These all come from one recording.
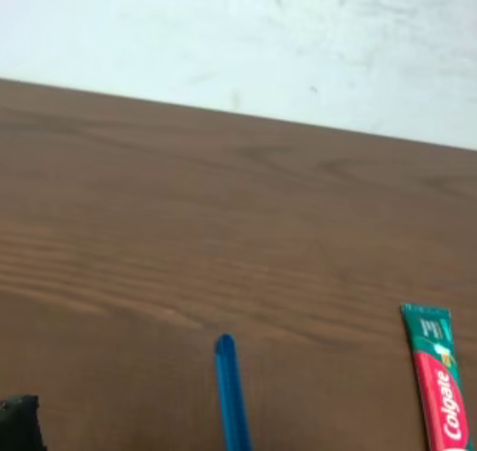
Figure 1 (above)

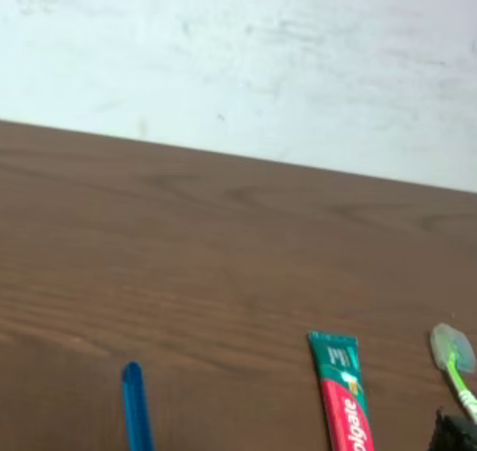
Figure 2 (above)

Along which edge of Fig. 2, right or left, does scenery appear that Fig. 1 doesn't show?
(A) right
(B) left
A
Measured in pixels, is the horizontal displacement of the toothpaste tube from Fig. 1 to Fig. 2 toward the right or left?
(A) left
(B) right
A
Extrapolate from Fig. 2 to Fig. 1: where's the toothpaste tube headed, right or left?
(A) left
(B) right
B
